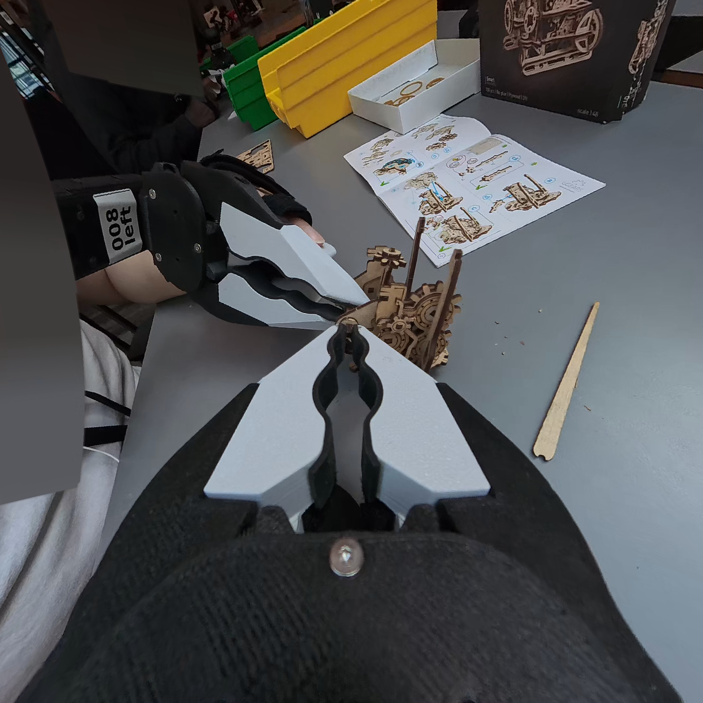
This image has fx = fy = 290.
### What depth does the camera see the surface at (674, 534) at? Round it.
5 in from the camera.

### camera to the surface at (592, 446) distance pls
Round it.
I'd say 6 in.

### I'm trying to figure out if the surface at (72, 170) or the surface at (633, 198) is closer to the camera. Which?
The surface at (633, 198).

### Roughly how much farther back than the surface at (97, 577) is the surface at (166, 335)? Round it.
It's 11 in farther away.

### If I'm looking through this camera, how far away is the surface at (692, 49)? Round it.
Approximately 11 in.

### Roughly how far is the surface at (97, 577) from the surface at (72, 170) in the actual scene? Round it.
That's roughly 59 in.

### From the surface at (592, 446), how far is the surface at (692, 49)? Round it.
Roughly 17 in in a straight line.

### Give the 3D distance separating the surface at (674, 534) and the surface at (633, 198). Round it.
About 9 in.

